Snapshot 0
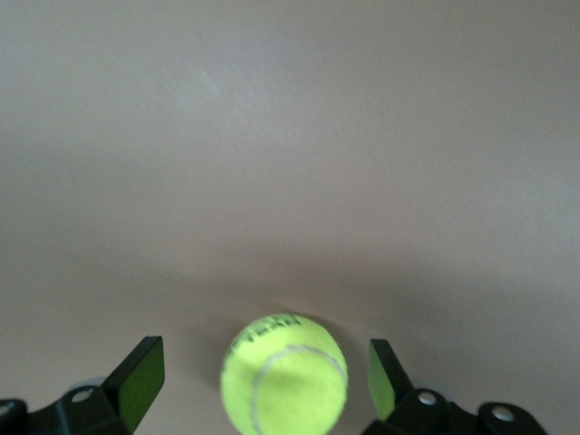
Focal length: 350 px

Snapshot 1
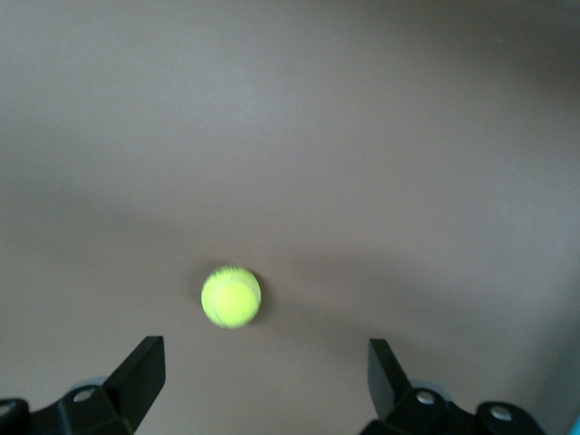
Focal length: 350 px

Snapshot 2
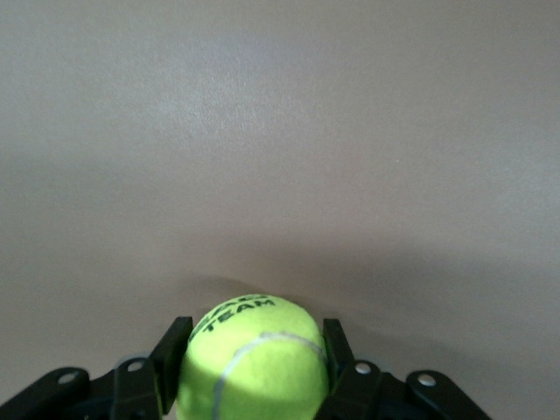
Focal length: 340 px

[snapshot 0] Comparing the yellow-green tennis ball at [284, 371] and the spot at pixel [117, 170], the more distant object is the spot at pixel [117, 170].
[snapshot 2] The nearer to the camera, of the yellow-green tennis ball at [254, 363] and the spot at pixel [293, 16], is the yellow-green tennis ball at [254, 363].
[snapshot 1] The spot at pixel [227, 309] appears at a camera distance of 39.0 centimeters.
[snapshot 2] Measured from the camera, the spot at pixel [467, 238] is 17.0 centimeters away.
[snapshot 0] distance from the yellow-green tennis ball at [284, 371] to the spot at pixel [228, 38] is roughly 19.3 centimeters
